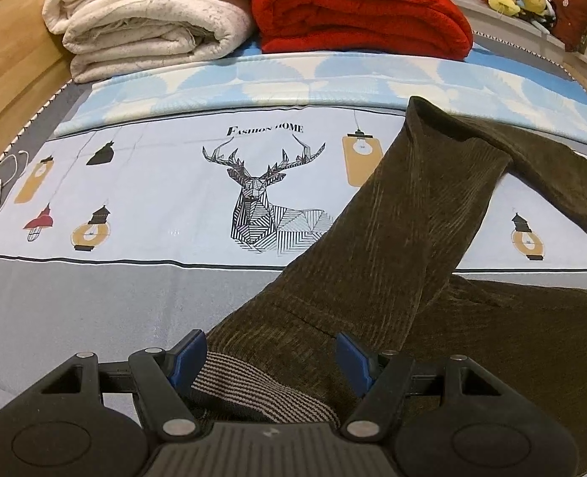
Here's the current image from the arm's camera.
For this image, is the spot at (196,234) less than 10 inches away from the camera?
nope

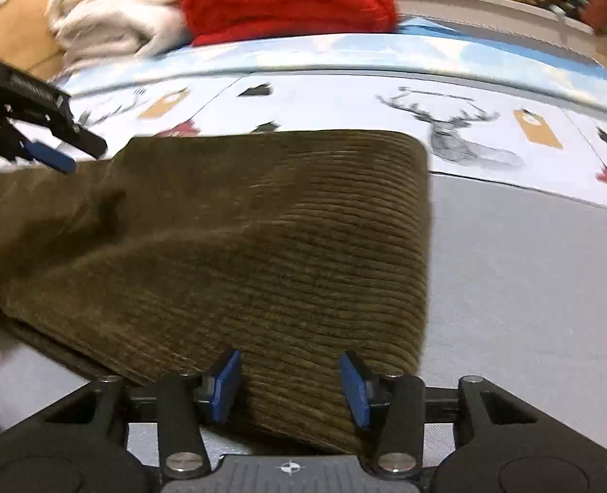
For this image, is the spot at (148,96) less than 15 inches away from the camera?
nope

